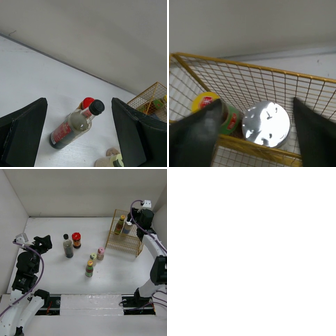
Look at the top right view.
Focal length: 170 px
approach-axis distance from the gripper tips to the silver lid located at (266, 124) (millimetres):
8
